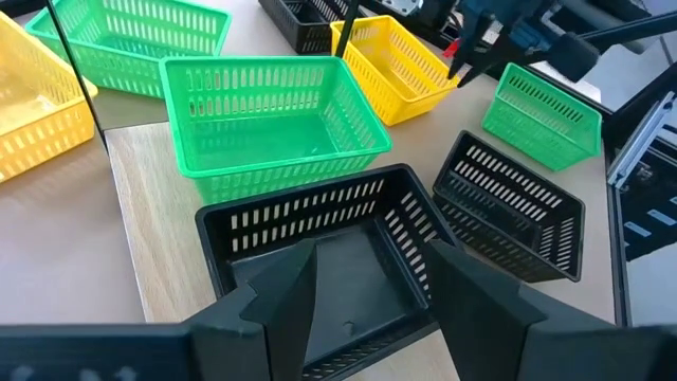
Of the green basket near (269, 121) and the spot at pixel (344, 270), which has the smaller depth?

the spot at pixel (344, 270)

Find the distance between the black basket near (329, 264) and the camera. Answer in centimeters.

27 cm

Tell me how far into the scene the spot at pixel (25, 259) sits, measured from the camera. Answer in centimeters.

25 cm

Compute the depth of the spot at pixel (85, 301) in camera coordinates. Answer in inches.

10 in

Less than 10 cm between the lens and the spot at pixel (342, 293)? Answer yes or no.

no

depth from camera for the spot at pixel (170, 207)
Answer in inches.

11 in

